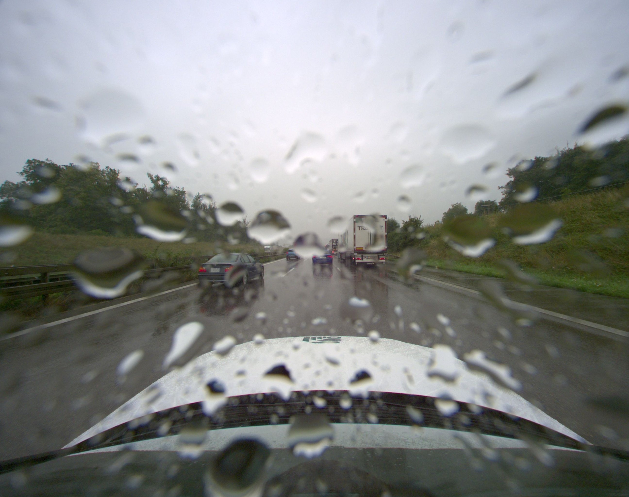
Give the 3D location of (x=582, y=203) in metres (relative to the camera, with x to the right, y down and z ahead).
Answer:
(17.40, -2.85, 15.52)

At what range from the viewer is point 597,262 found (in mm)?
10748

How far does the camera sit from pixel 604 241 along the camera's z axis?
34.8ft

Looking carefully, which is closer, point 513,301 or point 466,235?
point 513,301

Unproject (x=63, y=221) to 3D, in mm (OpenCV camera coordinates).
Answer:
(-56558, -5566, 52116)

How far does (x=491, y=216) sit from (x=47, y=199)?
82.8 m

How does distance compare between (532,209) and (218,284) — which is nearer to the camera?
(218,284)

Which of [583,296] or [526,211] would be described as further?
[526,211]

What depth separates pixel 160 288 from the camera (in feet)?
32.6

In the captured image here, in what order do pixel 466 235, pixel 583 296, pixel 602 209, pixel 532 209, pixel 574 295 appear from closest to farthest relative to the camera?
pixel 583 296, pixel 574 295, pixel 602 209, pixel 532 209, pixel 466 235

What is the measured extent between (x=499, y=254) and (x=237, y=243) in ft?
58.8

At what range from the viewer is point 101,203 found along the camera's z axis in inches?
2050

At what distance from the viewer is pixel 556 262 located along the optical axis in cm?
1244

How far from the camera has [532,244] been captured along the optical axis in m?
15.6

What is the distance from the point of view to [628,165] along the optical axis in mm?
61886

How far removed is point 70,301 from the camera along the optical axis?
658 cm

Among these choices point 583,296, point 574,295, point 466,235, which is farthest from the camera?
point 466,235

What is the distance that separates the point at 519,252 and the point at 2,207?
103 m

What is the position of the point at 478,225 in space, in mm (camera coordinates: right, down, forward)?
(16706, -2249, 24698)

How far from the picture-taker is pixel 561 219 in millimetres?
15425

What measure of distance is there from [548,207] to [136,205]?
79712mm

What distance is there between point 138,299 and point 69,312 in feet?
5.14

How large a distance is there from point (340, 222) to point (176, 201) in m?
77.1
